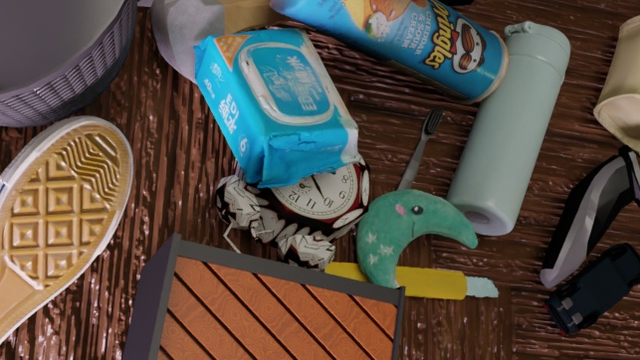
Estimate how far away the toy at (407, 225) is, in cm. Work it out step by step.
Opposite edges: (359, 268), (464, 215)
Physical span across the view ≈ 10.1 cm
Span in the image = √((464 - 359)² + (268 - 215)²) = 118 px
Focal length ≈ 910 px
Distance = focal length · physical span / span in the image = 910 · 10.1 / 118 = 77.9 cm
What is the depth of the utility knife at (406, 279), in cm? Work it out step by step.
Opposite edges: (325, 272), (494, 284)
Physical span across the view ≈ 14.8 cm
Span in the image = √((494 - 325)² + (284 - 272)²) = 169 px
Distance = focal length · physical span / span in the image = 910 · 14.8 / 169 = 79.7 cm
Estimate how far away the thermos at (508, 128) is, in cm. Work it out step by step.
Opposite edges: (543, 24), (474, 230)
Physical span across the view ≈ 20.1 cm
Span in the image = √((543 - 474)² + (230 - 24)²) = 217 px
Distance = focal length · physical span / span in the image = 910 · 20.1 / 217 = 84.3 cm
